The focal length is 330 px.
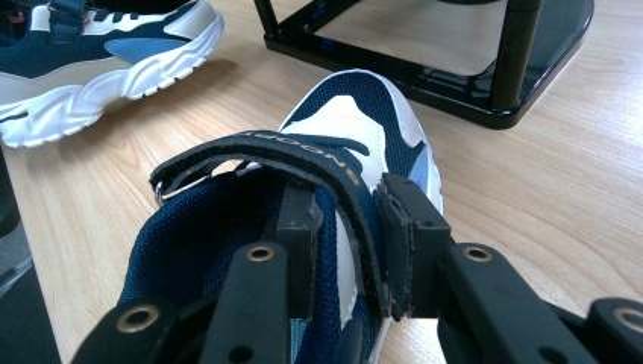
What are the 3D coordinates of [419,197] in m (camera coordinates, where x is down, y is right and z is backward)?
(0.004, 0.026, -0.086)

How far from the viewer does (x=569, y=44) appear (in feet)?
0.78

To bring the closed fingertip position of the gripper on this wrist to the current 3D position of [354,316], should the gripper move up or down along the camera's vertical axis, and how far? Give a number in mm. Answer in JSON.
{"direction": "down", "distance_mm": 27}

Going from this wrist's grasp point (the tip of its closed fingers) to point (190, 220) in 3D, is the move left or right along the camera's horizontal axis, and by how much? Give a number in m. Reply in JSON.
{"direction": "left", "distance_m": 0.045}

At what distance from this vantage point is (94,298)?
21.1 centimetres

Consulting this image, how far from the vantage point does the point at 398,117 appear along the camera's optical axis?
5.91 inches

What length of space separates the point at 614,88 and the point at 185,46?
0.33 meters

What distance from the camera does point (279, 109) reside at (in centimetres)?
28.8

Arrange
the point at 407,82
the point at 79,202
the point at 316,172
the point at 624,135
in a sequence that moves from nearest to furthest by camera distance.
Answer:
the point at 316,172
the point at 624,135
the point at 407,82
the point at 79,202

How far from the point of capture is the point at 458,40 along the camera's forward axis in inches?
11.39

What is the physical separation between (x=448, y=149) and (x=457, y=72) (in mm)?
85

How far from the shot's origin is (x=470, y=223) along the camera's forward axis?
18.3 cm

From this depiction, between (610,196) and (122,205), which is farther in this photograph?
(122,205)

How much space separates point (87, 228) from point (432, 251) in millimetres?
274

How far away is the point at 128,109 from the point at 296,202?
1.141 feet

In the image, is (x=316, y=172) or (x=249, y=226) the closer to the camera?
(x=316, y=172)

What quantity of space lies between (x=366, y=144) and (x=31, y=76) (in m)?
0.30

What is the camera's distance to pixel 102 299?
0.687ft

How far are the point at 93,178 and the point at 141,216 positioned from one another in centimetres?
8.6

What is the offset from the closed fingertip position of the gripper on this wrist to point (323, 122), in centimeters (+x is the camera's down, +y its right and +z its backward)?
(-3.5, -0.7, -4.8)

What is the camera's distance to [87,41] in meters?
0.27

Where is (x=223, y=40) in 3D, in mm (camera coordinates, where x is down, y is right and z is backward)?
(-173, -119, -403)

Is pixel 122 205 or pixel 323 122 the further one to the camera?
pixel 122 205

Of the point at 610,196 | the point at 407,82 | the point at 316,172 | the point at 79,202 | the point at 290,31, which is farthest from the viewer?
the point at 290,31

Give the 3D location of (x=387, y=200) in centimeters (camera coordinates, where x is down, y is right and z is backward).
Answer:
(0.5, 1.8, -8.8)

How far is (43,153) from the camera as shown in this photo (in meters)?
0.34

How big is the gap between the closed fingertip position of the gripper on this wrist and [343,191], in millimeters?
30
